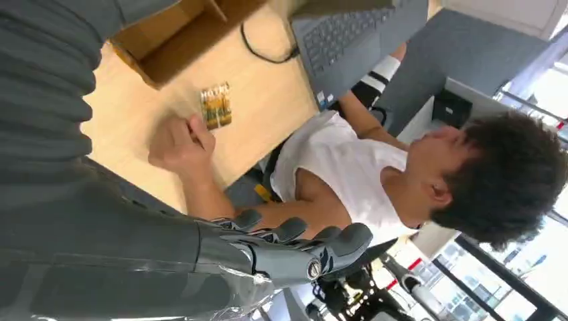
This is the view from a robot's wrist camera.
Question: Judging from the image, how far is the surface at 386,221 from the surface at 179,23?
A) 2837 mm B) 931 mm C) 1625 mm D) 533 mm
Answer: D

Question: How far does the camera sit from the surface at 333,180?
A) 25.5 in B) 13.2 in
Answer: A

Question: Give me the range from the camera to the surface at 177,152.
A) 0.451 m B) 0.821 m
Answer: A

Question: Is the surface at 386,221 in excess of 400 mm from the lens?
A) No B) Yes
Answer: B

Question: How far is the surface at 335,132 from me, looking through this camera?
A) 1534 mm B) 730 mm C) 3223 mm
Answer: B

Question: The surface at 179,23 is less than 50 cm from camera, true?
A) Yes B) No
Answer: A

